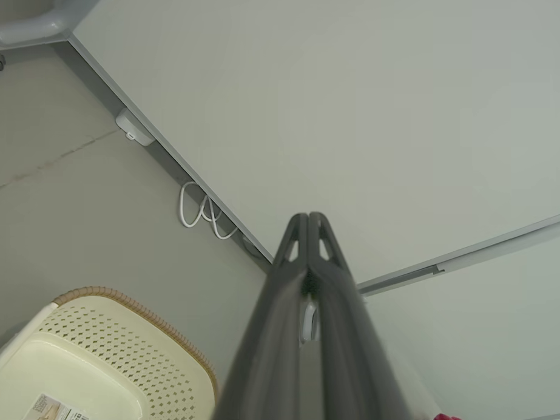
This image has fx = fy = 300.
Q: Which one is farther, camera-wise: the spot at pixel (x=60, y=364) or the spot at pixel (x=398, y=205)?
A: The spot at pixel (x=398, y=205).
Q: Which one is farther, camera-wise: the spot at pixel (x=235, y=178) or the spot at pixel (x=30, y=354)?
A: The spot at pixel (x=235, y=178).
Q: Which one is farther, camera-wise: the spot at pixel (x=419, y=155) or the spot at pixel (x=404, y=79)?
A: The spot at pixel (x=419, y=155).
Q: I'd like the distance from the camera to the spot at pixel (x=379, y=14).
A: 0.514m.
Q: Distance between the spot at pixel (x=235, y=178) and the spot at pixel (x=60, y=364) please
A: 0.485m.
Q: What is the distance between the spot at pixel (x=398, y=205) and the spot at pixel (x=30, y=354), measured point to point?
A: 0.751m.
